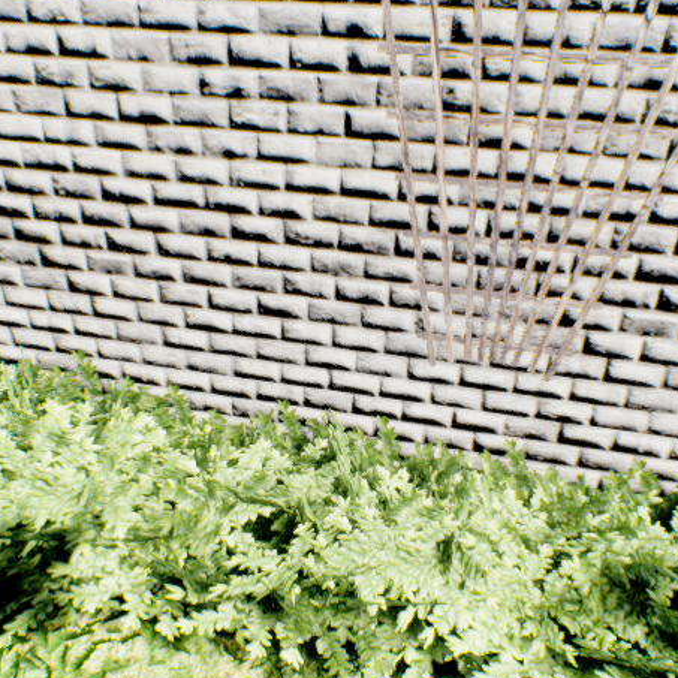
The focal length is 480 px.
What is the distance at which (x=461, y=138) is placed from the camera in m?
2.01

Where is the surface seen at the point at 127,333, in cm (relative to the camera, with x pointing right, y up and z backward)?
(-111, 2, -256)

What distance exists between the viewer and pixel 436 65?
193 centimetres

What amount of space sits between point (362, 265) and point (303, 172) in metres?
0.48

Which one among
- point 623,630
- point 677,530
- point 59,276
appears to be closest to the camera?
point 623,630

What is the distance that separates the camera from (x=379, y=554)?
5.93ft

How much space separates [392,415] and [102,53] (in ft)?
6.83

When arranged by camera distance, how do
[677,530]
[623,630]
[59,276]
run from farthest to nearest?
[59,276] > [677,530] > [623,630]

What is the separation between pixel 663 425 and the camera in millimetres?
2192

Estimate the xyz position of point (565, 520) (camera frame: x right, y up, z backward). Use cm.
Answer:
(93, -75, -191)

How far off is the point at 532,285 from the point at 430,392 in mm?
683

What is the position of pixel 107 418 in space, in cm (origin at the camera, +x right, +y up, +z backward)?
(-104, -37, -216)

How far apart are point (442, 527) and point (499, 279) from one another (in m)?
1.10

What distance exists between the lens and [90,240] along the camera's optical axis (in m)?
2.44

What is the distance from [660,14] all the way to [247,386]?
228 cm

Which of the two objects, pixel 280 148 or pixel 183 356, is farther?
pixel 183 356

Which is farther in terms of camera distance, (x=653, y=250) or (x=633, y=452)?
(x=633, y=452)

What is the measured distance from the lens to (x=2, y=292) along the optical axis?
262cm

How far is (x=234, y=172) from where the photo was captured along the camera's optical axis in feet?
7.28

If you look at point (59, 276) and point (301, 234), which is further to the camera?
point (59, 276)

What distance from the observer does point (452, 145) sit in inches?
79.8

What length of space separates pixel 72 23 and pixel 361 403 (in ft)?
6.88

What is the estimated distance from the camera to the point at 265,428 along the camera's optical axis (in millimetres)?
2265
